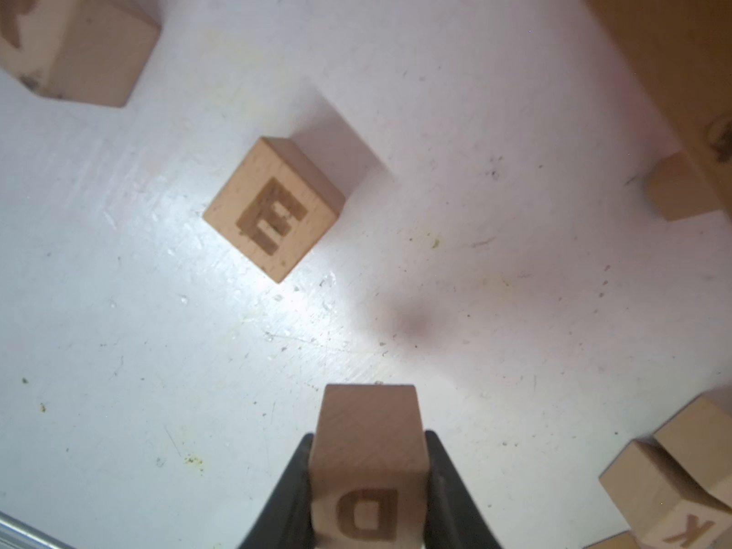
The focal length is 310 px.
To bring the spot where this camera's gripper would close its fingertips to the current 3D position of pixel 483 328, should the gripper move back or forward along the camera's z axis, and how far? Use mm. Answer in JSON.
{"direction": "forward", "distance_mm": 41}

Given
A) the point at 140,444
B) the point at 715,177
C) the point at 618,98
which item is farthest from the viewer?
the point at 140,444

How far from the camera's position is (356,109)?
0.108 metres

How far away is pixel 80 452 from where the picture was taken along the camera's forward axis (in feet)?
0.555

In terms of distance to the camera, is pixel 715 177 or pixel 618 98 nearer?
pixel 715 177

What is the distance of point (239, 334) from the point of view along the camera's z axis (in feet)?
0.462

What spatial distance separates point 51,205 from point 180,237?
49 millimetres

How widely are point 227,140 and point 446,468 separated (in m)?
0.121

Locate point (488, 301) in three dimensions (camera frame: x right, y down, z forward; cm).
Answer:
(5.3, 1.1, 13.2)

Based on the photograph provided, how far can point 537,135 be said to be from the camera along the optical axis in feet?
0.357

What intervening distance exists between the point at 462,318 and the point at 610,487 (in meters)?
0.124

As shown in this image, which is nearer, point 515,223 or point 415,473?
point 415,473

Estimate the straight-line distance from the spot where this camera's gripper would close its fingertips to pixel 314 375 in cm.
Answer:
6.0

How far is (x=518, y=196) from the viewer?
0.381ft

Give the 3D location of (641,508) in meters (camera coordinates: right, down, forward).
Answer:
(0.131, 0.103, 0.142)

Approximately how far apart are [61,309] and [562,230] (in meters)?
0.215

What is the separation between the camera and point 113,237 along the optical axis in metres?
0.127

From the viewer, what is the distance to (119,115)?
11.2cm

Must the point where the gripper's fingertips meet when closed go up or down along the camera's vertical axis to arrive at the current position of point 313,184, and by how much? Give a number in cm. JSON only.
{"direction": "up", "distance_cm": 7.5}

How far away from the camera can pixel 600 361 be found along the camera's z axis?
0.140 metres

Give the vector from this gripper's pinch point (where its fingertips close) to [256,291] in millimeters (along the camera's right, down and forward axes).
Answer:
(-50, -44, 38)

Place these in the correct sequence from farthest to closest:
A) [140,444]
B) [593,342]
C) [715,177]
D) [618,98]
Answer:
[140,444] > [593,342] > [618,98] > [715,177]

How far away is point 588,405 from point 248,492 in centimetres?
18.7

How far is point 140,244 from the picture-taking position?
0.128 m

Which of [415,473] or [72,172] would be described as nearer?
[415,473]

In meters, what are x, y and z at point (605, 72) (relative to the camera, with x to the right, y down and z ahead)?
(0.081, -0.064, 0.101)

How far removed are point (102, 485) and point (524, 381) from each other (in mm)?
235
